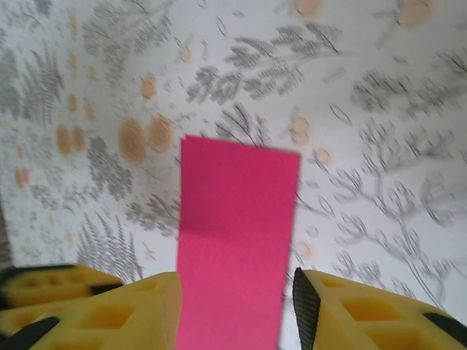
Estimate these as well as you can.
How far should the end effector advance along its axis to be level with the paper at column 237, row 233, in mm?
It's 87 millimeters.

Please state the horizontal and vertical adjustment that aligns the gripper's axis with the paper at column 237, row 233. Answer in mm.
It's 1 millimeter to the right and 45 millimeters down.

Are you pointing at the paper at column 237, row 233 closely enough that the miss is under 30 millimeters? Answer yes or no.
No

